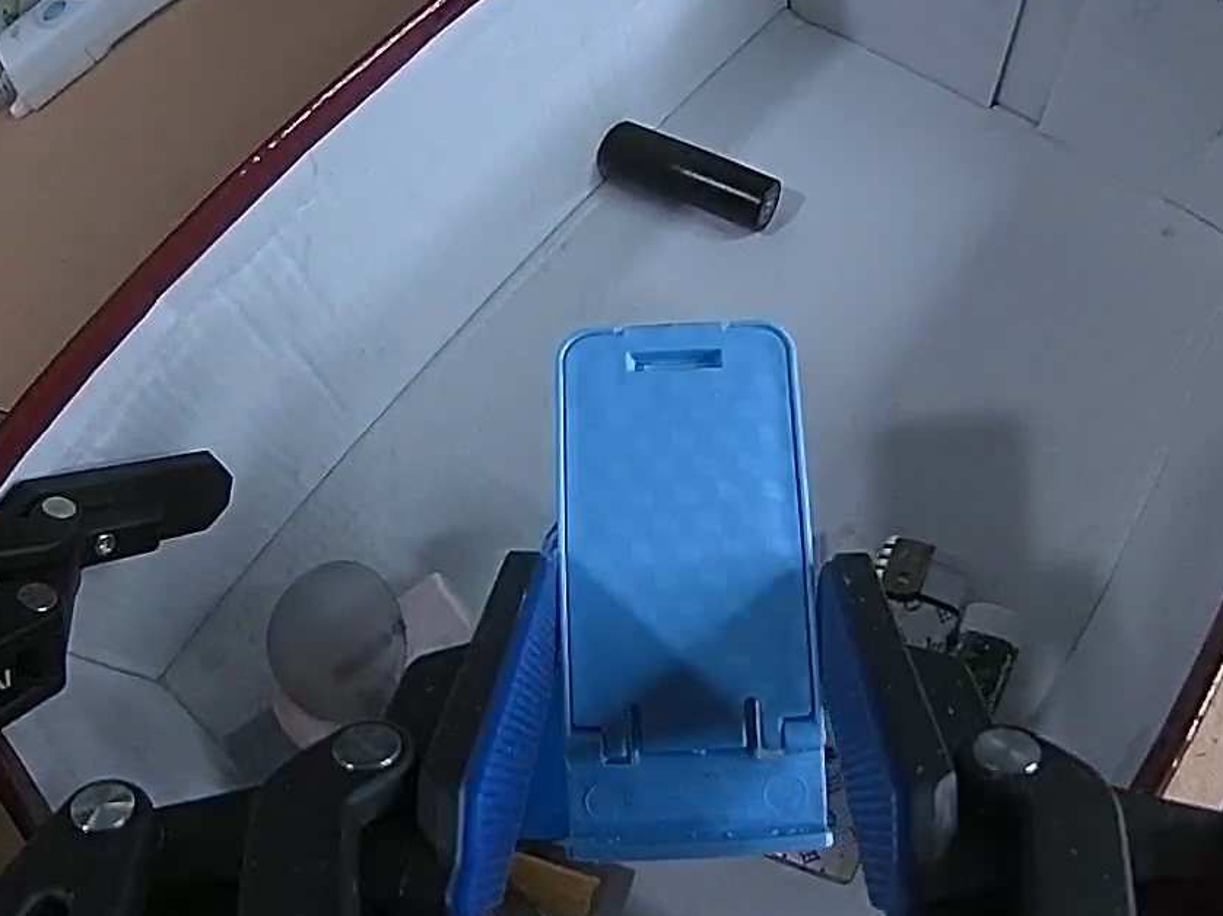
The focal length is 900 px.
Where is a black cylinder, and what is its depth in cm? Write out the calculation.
Location: (667, 168)
Edge pixels: (601, 144), (776, 205)
Span in pixels = sqrt((776 - 601)^2 + (205 - 144)^2) = 185 px
Real span ≈ 5.6 cm
Depth = focal length * real span / span in pixels = 900 * 5.6 / 185 = 27.2 cm
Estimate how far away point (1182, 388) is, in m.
0.230
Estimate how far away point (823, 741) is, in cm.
11.2
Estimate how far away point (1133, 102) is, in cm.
24.4
